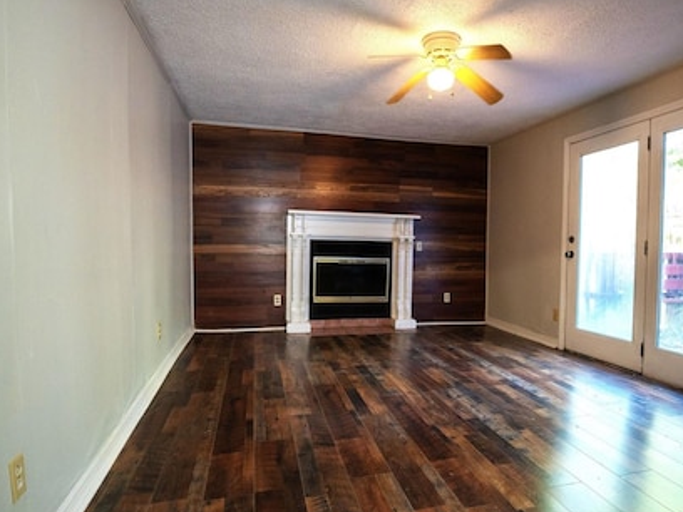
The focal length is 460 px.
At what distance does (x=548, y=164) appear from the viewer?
4382 mm

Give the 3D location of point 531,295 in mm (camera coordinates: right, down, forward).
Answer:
(2045, 423, 4662)

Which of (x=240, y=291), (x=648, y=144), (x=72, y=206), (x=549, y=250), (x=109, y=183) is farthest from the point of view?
(x=240, y=291)

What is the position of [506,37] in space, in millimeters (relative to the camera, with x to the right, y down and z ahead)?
(1007, -1314, 2708)

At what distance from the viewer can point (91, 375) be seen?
6.40 feet

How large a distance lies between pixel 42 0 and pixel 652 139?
3.59 metres

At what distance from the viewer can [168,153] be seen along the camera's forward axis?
12.4 feet

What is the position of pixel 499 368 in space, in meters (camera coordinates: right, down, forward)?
(1.26, 0.89, 3.45)

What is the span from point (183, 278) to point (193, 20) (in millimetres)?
2436

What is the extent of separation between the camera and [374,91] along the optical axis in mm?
3803

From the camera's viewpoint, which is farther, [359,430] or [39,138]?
[359,430]

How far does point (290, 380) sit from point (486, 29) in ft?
8.45

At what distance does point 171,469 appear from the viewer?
1986 mm

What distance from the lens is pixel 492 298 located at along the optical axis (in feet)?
17.9

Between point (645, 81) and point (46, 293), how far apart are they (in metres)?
3.86

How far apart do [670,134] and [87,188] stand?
355 cm

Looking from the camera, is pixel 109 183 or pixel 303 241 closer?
pixel 109 183

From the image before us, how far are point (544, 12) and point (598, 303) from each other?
2.46 meters

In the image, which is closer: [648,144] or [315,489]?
[315,489]

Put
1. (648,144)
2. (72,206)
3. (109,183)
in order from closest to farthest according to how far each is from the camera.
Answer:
(72,206) < (109,183) < (648,144)

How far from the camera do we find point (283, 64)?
3324 millimetres

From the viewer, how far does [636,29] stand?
2485 millimetres

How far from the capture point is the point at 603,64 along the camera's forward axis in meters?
2.99
